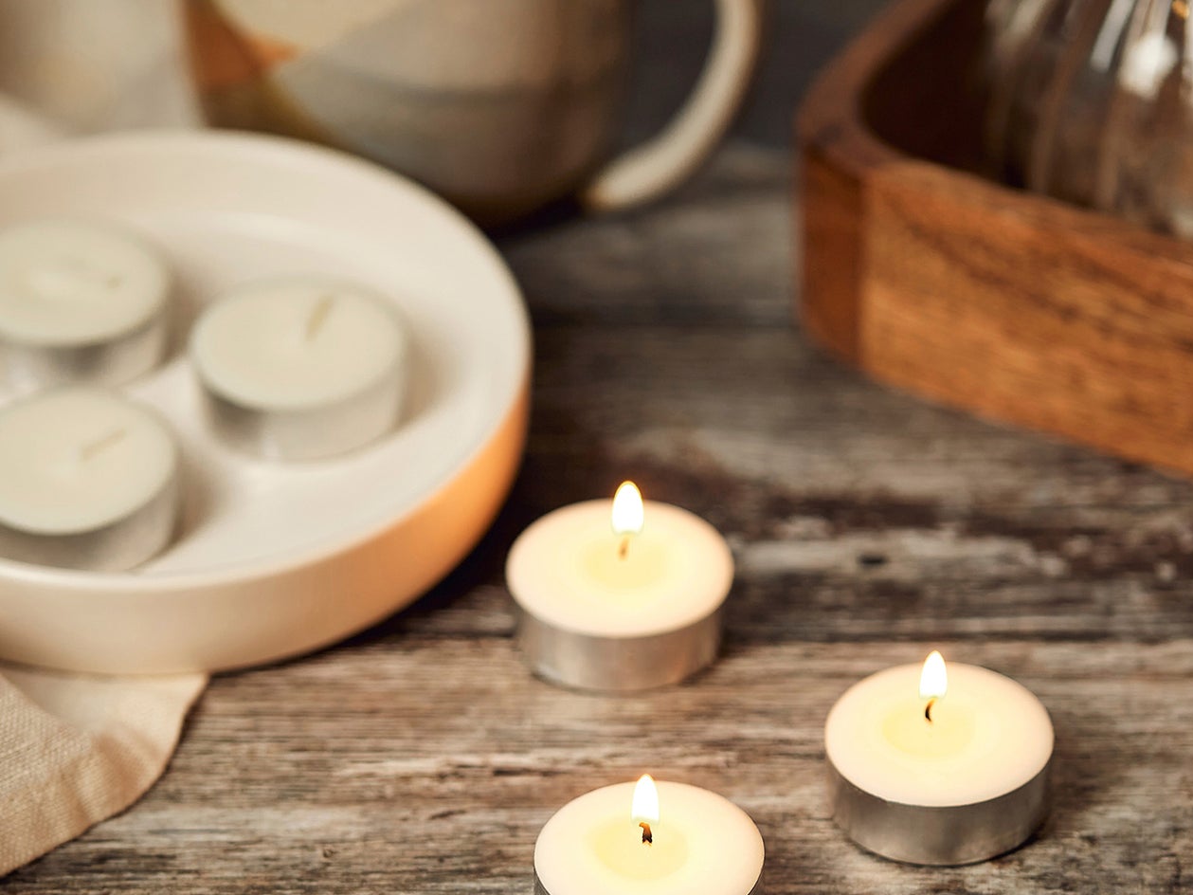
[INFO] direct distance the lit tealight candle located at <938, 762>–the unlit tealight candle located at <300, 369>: 14 cm
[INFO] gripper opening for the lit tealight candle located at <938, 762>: 4 cm
